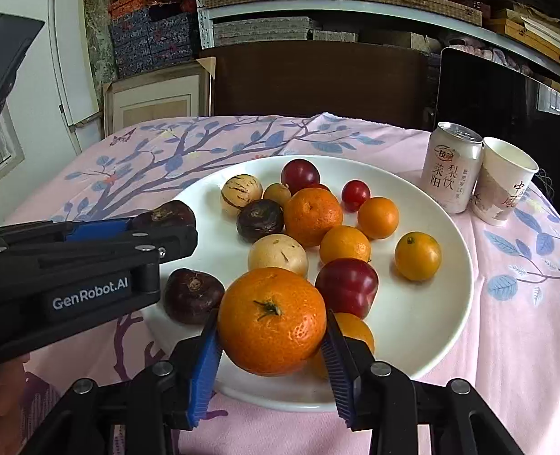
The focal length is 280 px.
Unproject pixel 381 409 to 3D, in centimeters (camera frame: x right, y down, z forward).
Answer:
(2.8, 4.8, 5.9)

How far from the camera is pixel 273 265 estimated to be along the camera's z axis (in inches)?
6.98

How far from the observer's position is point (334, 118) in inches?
19.19

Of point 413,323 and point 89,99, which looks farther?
point 89,99

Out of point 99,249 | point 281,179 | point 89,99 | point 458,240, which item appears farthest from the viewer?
point 89,99

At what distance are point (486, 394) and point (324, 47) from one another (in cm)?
106.3

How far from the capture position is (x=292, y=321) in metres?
0.092

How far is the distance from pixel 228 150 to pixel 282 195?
0.190 metres

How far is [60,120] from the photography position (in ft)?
3.132

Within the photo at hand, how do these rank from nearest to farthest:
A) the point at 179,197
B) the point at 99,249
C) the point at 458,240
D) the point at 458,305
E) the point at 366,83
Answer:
1. the point at 99,249
2. the point at 458,305
3. the point at 458,240
4. the point at 179,197
5. the point at 366,83

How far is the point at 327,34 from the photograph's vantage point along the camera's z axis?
0.865m

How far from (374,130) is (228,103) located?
2.646 feet

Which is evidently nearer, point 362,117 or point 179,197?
point 179,197

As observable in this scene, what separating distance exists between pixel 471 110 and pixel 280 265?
3.154ft

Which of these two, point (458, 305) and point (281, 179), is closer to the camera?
point (458, 305)

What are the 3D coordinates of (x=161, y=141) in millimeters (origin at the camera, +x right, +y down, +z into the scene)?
(-210, -157, 446)

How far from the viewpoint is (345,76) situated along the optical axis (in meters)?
0.888

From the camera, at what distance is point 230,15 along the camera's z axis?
86.4cm

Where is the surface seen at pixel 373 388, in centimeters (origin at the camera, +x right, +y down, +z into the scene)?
(2.8, 4.7, 6.9)

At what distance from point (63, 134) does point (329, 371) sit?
150.0 centimetres

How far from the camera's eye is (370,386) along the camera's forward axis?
0.231ft

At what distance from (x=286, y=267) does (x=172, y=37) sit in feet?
4.423

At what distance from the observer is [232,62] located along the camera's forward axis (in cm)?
96.9
